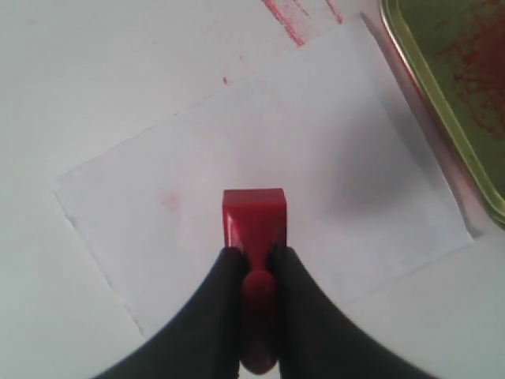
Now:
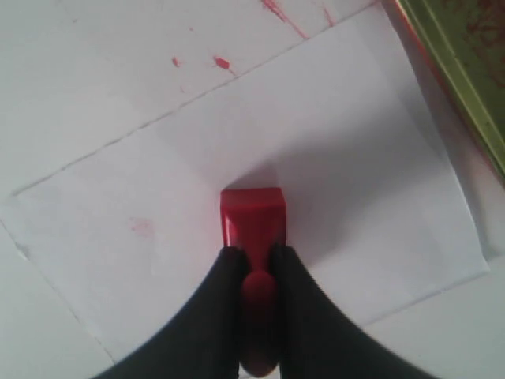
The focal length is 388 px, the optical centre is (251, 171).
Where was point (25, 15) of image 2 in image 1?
[116, 32]
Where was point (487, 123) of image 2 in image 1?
[470, 156]
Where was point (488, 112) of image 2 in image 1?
[471, 147]
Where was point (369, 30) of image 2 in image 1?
[377, 71]
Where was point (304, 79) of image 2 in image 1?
[322, 103]
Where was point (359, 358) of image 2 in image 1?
on the gripper
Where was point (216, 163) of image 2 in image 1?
[244, 164]
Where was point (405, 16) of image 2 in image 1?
[406, 63]
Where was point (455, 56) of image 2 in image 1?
[444, 98]
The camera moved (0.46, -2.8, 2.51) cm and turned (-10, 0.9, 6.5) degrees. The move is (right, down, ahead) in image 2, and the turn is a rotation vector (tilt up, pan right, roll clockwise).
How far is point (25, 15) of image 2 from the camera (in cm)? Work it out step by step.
Same point in image 1: (116, 32)
Lens distortion: small
Without the rotation = (116, 32) rotated by (10, -0.9, -6.5) degrees = (78, -33)
Disparity in x = 78 - 25 = 53 px
Pixels from centre = 78 - 251 = -173 px
Depth = (focal length * move right - pixels from centre * move ahead) / disparity = (388 * 0.46 - (-173) * 2.51) / 53 = (178.48 - (-434.23)) / 53 = 612.71 / 53 = 11.6 cm
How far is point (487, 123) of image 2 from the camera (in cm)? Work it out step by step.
Same point in image 1: (470, 156)
Lens distortion: small
Without the rotation = (470, 156) rotated by (10, -0.9, -6.5) degrees = (461, 62)
Disparity in y = 62 - 123 = -61 px
Pixels from centre = 62 - 171 = -109 px
Depth = (focal length * move down - pixels from centre * move ahead) / disparity = (388 * (-2.8) - (-109) * 2.51) / (-61) = (-1086.4 - (-273.59)) / (-61) = -812.81 / (-61) = 13.3 cm
